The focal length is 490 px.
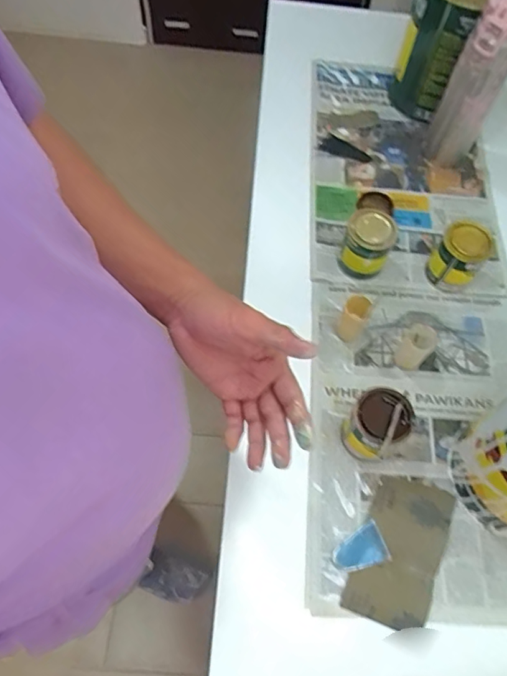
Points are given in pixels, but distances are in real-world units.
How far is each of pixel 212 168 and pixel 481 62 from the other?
1.54m

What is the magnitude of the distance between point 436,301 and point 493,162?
32.5 cm

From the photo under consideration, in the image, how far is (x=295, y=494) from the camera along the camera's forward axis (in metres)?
0.58

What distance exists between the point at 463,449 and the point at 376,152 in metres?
0.53

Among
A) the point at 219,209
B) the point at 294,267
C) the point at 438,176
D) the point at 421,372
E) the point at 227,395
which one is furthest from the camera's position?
the point at 219,209

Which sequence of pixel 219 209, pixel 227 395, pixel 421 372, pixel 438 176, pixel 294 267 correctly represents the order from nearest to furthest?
pixel 227 395, pixel 421 372, pixel 438 176, pixel 294 267, pixel 219 209

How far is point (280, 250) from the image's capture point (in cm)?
101.0

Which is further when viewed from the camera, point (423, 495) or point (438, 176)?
point (438, 176)

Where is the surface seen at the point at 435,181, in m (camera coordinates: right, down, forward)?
(0.307, -0.261, 0.840)

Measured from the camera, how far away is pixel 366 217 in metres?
0.70

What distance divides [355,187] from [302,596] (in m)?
0.62

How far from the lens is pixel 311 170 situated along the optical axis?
0.85m

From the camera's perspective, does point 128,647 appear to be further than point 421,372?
Yes

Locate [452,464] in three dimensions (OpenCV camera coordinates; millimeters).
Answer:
(251, 161, 604)

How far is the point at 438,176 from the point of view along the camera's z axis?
0.84 m

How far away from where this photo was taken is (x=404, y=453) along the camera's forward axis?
0.62 metres

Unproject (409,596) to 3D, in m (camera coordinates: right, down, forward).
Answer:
(0.176, 0.292, 0.531)

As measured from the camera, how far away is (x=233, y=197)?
83.53 inches

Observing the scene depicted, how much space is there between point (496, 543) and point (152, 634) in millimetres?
935

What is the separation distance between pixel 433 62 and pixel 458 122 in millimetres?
120

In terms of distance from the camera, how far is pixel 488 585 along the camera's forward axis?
54.1 centimetres

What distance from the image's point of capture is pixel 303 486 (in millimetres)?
589

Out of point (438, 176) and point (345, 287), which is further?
point (438, 176)
